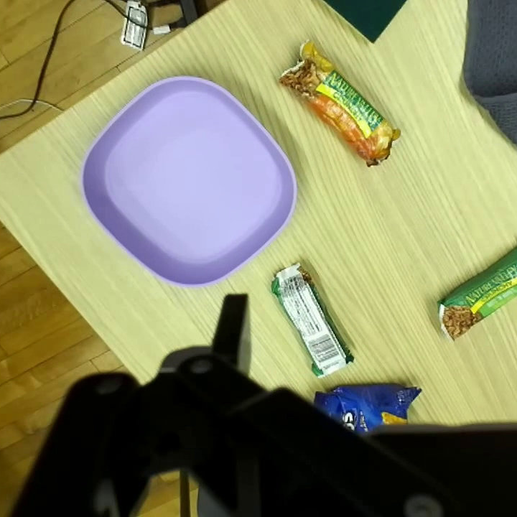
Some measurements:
Input: For a 9.9 in opening, is the purple dish narrow enough? Reply YES or NO.
Output: YES
Input: How far is the green bar from where the picture was taken (inches)?
Output: 21.8 in
Input: Straight-line distance, the purple dish at pixel [198, 179] to the green bar at pixel [495, 291] (inches)?
Output: 13.0 in
Input: What distance is the purple dish from the camera at (inches)?
Output: 20.7 in
